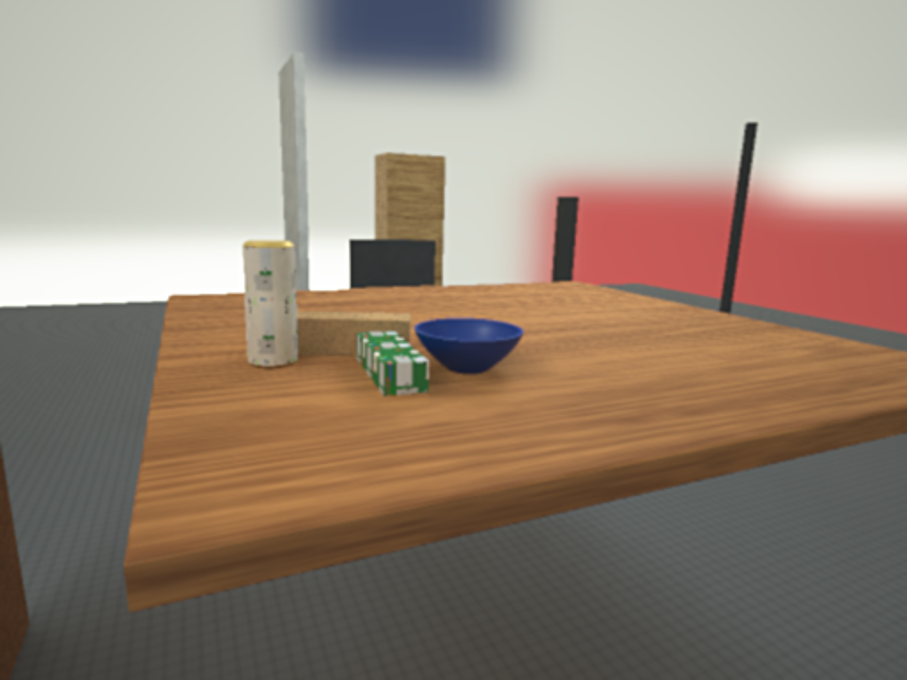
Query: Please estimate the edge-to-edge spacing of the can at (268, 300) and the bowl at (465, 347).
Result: 12.9 cm.
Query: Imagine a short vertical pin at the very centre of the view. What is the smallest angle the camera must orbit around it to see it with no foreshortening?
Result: 13 deg.
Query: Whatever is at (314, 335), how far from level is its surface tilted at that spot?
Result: 90 deg.
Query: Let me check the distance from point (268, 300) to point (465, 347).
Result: 21.0 cm.
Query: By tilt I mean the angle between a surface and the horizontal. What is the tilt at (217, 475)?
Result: 0 deg.
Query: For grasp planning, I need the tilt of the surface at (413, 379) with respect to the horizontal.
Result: 90 deg.
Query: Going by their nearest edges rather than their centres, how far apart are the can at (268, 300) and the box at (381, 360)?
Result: 6.6 cm.
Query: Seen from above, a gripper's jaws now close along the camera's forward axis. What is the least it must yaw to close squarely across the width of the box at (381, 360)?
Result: 70 deg.
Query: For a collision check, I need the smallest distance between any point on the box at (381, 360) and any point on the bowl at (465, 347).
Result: 1.2 cm.
